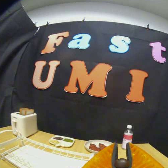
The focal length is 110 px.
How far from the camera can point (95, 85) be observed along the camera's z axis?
828 millimetres

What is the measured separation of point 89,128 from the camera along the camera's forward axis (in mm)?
749

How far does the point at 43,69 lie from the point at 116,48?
675 mm

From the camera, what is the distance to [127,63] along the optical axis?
0.830m

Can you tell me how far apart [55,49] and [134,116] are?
977mm

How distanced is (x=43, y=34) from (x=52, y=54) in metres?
0.450

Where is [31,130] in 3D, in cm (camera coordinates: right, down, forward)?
(-39.7, 33.1, 62.5)

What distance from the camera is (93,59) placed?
0.894 m

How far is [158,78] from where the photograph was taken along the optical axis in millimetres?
749

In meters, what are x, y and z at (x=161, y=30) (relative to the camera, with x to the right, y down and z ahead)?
(0.855, -0.823, 0.948)

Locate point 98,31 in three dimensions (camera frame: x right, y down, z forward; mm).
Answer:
(95, -609, 989)

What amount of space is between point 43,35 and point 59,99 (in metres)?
0.915

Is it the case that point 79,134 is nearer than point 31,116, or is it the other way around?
point 31,116

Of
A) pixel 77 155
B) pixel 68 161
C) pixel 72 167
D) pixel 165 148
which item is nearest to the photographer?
pixel 72 167

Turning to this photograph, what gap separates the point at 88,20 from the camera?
1.141 m

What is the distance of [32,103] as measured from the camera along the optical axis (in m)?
0.903

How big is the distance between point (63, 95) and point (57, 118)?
0.211 meters

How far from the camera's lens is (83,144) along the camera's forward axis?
0.608m

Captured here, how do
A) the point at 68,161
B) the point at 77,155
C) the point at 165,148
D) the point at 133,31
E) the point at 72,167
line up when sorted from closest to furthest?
1. the point at 72,167
2. the point at 68,161
3. the point at 77,155
4. the point at 165,148
5. the point at 133,31

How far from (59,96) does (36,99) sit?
0.237 metres

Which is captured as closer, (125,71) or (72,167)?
(72,167)

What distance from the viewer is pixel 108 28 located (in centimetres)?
98.3

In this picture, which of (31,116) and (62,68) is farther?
(62,68)
